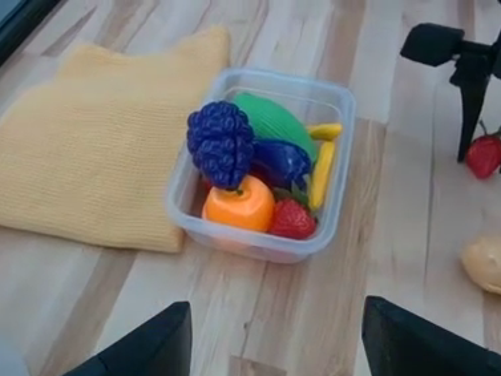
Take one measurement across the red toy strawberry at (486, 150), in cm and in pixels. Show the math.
True size ≈ 4.0 cm
Edges: (476, 176), (495, 132)
Size in pixels = sqrt((495 - 476)^2 + (176 - 132)^2) = 48 px
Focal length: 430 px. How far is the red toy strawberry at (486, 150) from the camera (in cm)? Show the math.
Depth = focal length * true size / size in pixels = 430 * 4.0 / 48 = 35.8 cm
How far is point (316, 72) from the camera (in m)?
0.461
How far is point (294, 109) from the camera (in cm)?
38.7
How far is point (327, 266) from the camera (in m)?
0.336
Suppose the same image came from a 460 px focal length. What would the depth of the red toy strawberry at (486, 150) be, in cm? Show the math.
Depth = focal length * true size / size in pixels = 460 * 4.0 / 48 = 38.3 cm
